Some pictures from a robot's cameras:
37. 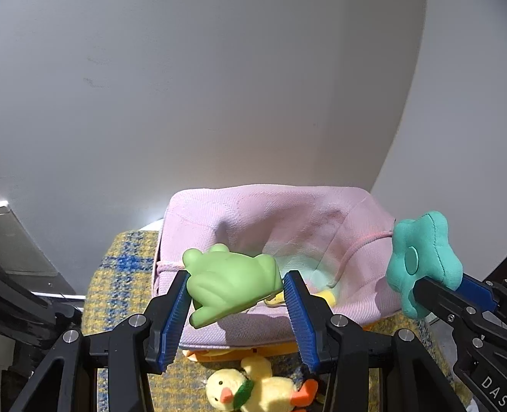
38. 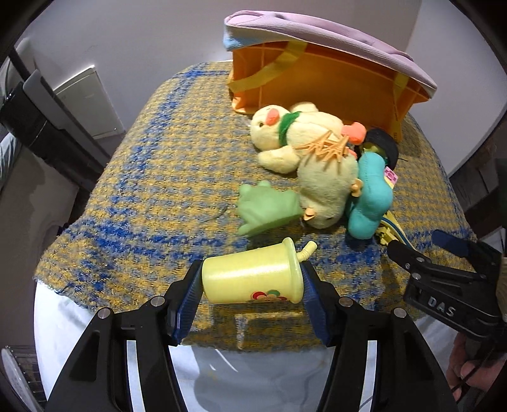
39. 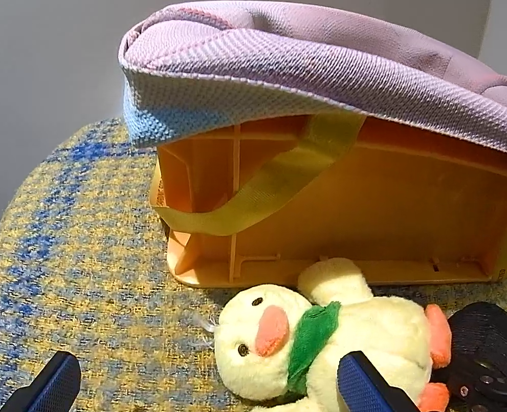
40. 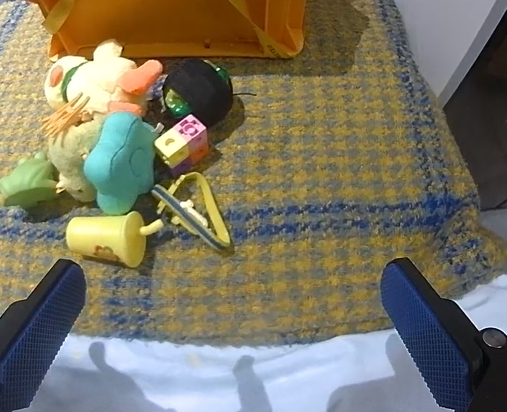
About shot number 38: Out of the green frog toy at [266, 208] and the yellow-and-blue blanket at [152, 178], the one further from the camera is the yellow-and-blue blanket.
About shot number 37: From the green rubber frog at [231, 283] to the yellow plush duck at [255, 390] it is 20 cm.
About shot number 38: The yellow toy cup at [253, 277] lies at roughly 10 cm from the camera.
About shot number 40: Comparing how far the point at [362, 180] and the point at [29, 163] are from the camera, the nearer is the point at [29, 163].
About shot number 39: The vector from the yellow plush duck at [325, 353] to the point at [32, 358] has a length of 16 cm.
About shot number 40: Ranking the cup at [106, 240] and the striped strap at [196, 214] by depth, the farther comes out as the striped strap.
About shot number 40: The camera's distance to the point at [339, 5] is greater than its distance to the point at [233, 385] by 14 cm.
